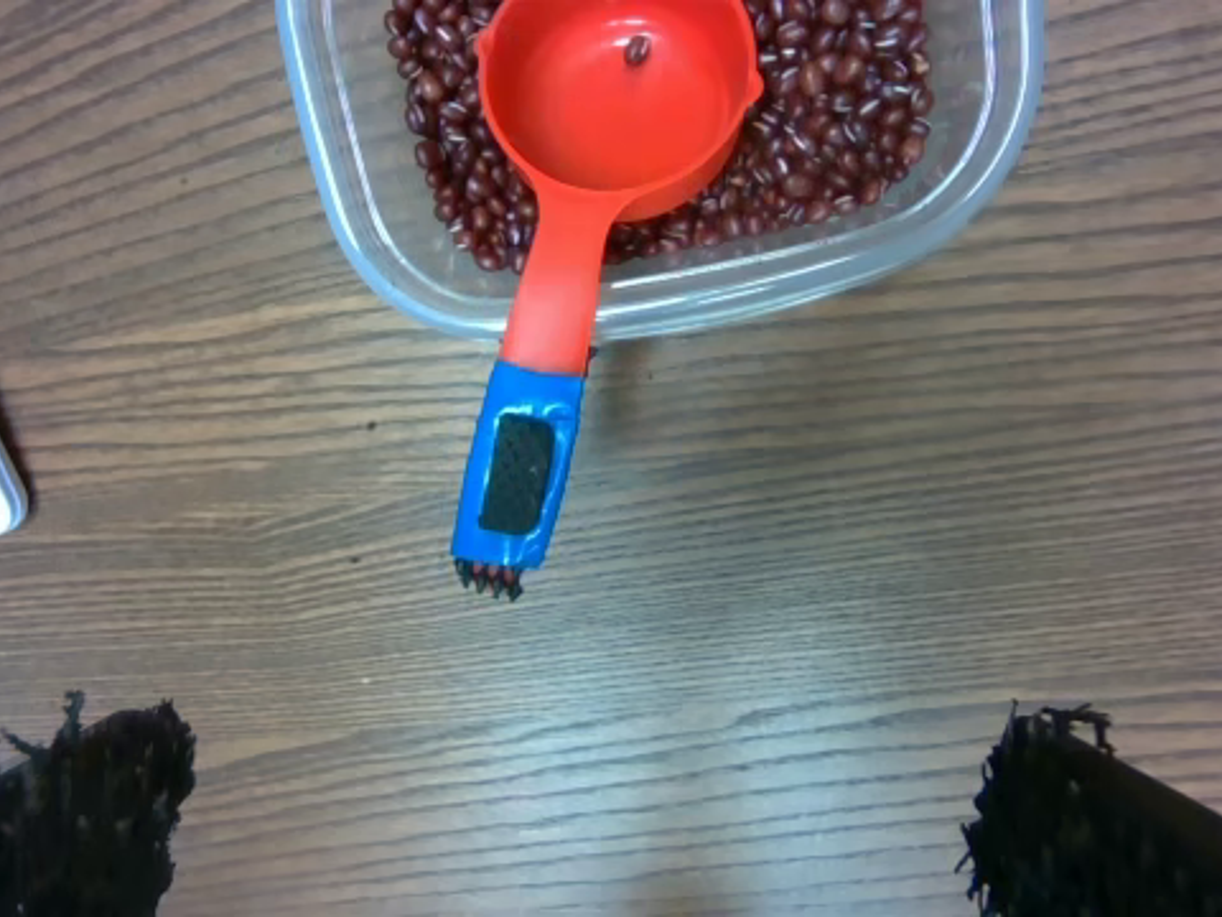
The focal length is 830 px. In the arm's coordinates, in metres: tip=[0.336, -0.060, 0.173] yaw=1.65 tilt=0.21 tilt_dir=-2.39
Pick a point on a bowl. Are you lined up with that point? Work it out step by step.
Bowl: at (688, 291)
Where the gripper would land: (672, 416)
Offset right in the image ≈ 0.006 m
Offset up in the image ≈ 0.046 m
Image right, in the arm's axes = (cos(yaw), sin(yaw)) = (cos(1.65), sin(1.65)) = (-0.079, 0.997)
Image up, in the arm's axes = (-sin(yaw), cos(yaw)) = (-0.997, -0.079)
Move = offset right × image right + offset up × image up = 0.006 × (-0.079, 0.997) + 0.046 × (-0.997, -0.079) = (-0.046, 0.002) m
New position = tip + move = (0.336, -0.060) + (-0.046, 0.002) = (0.290, -0.058) m
Length of the move = √((-0.046)² + 0.002²) = 0.046 m
Lined up (within 0.02 m)? 0.046 ≥ 0.02, so no
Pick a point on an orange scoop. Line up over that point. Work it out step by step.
Orange scoop: at (619, 85)
Where the gripper would land: (672, 416)
Offset right in the image ≈ -0.013 m
Offset up in the image ≈ 0.093 m
Image right, in the arm's axes = (cos(yaw), sin(yaw)) = (cos(1.65), sin(1.65)) = (-0.079, 0.997)
Image up, in the arm's axes = (-sin(yaw), cos(yaw)) = (-0.997, -0.079)
Move = offset right × image right + offset up × image up = -0.013 × (-0.079, 0.997) + 0.093 × (-0.997, -0.079) = (-0.092, -0.020) m
New position = tip + move = (0.336, -0.060) + (-0.092, -0.020) = (0.244, -0.080) m
Length of the move = √((-0.092)² + (-0.020)²) = 0.094 m
Already lined up (within 0.02 m)? 0.094 ≥ 0.02, so no
